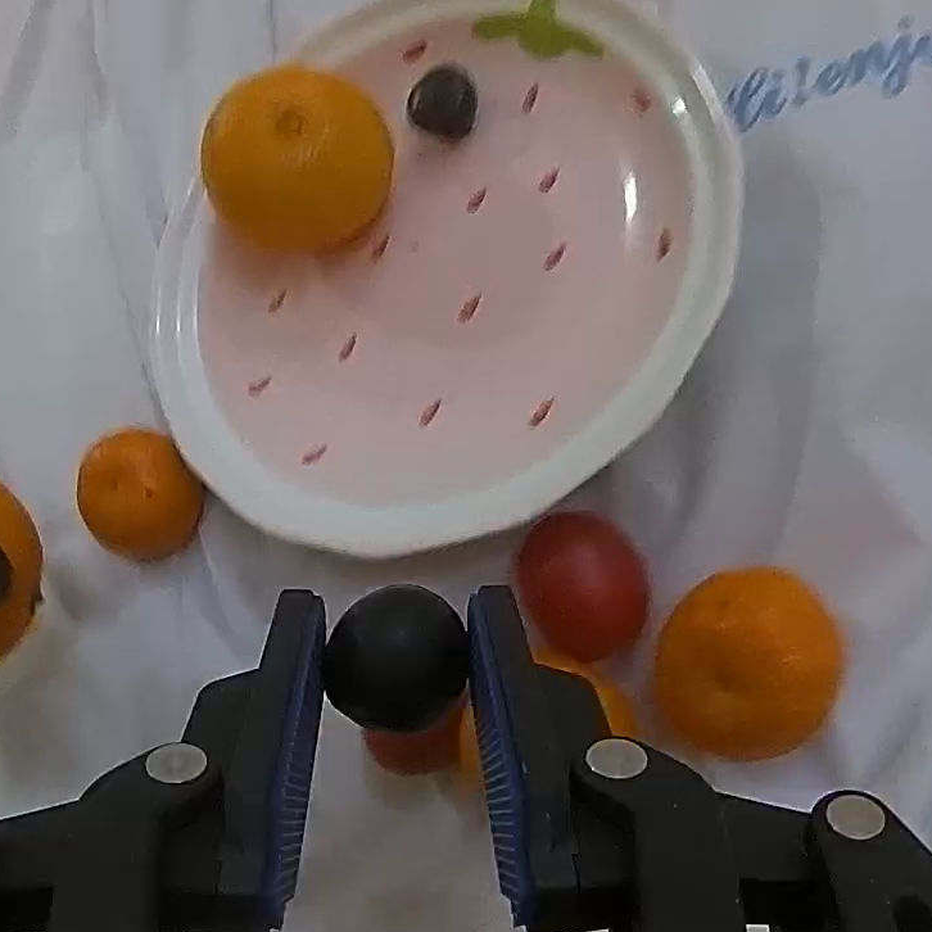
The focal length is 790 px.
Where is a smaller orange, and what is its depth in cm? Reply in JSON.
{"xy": [298, 154], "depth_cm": 22.7}
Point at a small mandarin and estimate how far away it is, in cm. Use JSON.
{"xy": [135, 492], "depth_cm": 24.1}
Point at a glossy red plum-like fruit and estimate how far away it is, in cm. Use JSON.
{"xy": [583, 582], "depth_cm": 18.3}
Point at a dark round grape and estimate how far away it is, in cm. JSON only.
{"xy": [440, 102], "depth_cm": 24.6}
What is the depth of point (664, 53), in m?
0.204
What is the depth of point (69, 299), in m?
0.307
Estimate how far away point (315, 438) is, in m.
0.245
